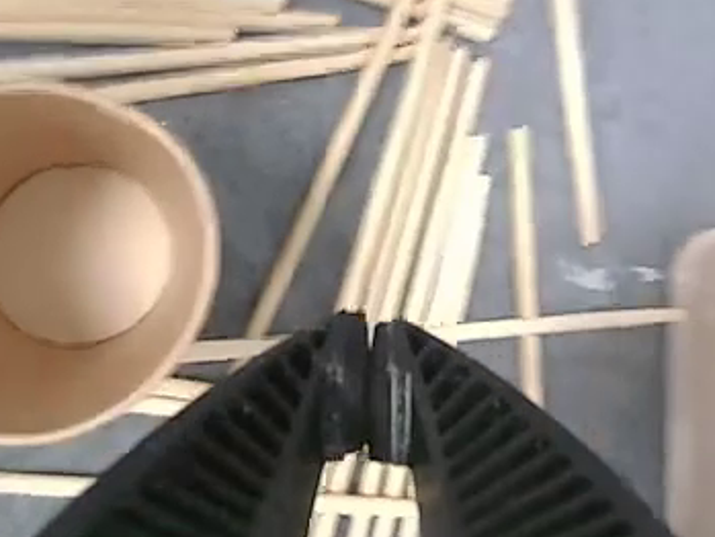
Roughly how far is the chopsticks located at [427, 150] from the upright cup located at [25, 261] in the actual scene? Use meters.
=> It comes to 0.12 m.
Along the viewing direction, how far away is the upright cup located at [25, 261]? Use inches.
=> Its depth is about 11 in.
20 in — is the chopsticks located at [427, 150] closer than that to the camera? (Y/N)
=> Y
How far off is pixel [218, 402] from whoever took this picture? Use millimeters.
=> The depth is 112 mm.
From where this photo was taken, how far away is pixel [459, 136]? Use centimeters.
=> Roughly 30 cm.
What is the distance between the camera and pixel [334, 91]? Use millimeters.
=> Maybe 293 mm.
